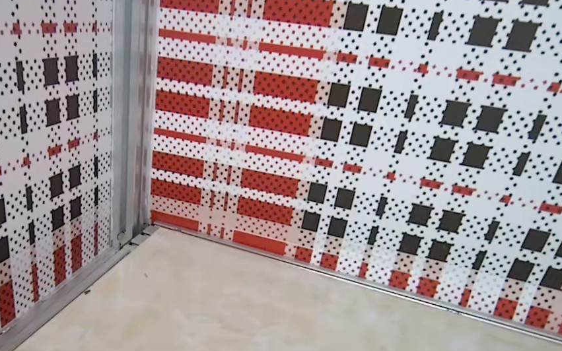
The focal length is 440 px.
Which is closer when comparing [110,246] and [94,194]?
[94,194]

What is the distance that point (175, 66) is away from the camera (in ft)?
1.687

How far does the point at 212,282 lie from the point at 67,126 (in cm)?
20.6

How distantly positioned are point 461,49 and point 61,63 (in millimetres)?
370

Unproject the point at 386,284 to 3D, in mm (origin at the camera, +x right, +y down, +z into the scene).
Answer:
(119, 123, 543)

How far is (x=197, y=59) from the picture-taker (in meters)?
0.508

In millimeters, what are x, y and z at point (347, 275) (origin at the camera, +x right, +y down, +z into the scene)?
(75, 115, 549)

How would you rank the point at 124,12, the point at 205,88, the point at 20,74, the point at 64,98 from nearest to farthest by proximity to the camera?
the point at 20,74 < the point at 64,98 < the point at 124,12 < the point at 205,88

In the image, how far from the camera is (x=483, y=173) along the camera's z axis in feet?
1.625

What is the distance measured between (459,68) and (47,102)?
1.263 ft

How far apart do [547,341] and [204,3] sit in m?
0.456

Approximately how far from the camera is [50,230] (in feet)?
1.375

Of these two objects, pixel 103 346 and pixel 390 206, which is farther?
pixel 390 206

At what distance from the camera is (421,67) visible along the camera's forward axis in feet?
1.570

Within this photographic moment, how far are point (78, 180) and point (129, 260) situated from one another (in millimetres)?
102

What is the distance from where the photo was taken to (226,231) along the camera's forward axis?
0.560 metres

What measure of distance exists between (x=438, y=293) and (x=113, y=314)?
0.367 m

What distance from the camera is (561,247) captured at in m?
0.502

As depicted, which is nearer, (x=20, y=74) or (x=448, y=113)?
(x=20, y=74)

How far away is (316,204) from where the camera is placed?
533 millimetres

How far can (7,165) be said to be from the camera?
1.149ft

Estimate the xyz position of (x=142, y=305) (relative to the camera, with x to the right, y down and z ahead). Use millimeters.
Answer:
(-124, 108, 372)

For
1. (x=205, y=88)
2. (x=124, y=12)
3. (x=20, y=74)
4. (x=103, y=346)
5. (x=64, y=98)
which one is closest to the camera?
(x=103, y=346)
